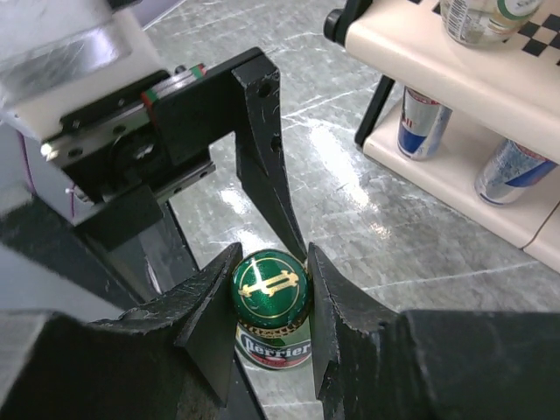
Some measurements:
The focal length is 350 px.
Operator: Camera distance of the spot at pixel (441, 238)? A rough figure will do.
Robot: Depth: 44 centimetres.
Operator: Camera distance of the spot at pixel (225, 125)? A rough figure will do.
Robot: Depth: 19 centimetres.
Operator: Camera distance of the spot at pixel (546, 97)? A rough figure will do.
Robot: Depth: 23 centimetres.
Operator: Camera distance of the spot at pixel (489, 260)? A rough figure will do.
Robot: Depth: 41 centimetres.
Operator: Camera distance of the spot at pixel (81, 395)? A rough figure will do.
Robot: Depth: 3 centimetres.
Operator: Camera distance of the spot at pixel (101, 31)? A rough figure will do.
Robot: Depth: 9 centimetres.
